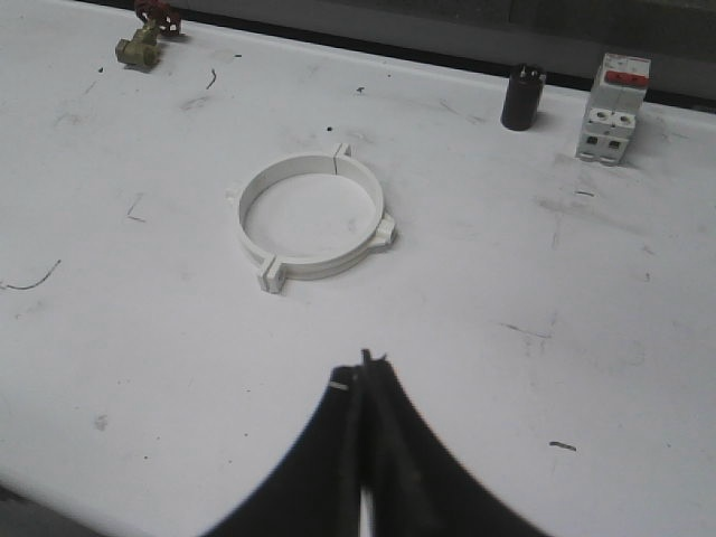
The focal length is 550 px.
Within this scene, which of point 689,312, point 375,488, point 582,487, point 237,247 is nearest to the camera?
point 375,488

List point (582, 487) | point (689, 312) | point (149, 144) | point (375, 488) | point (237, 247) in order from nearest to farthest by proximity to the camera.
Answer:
point (375, 488) → point (582, 487) → point (689, 312) → point (237, 247) → point (149, 144)

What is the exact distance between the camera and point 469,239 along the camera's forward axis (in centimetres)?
43.3

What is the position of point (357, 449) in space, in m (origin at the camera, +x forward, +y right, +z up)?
(0.084, 0.000, -0.029)

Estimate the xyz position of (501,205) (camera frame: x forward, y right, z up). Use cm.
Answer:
(45.3, 12.1, 4.1)

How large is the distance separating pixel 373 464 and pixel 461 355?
29.8 centimetres

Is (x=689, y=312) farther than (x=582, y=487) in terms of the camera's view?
Yes

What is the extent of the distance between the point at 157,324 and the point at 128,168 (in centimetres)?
17.4

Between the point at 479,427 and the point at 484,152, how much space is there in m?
0.25

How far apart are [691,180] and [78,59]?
61.4 cm

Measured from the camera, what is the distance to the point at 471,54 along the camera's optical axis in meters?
0.56

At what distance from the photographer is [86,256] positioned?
442 mm

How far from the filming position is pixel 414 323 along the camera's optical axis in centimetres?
39.1

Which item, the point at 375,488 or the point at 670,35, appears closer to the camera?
the point at 375,488

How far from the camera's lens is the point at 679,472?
0.32m

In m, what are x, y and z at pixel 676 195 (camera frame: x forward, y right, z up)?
(0.448, 0.259, 0.049)

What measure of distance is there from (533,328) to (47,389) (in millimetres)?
333

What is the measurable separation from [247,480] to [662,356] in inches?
10.92

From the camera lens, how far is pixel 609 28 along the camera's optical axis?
0.48 m

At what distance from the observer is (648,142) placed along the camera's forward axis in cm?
48.5

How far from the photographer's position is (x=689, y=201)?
17.45 inches

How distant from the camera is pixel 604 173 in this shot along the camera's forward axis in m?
0.47

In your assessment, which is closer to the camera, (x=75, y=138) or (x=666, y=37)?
(x=666, y=37)
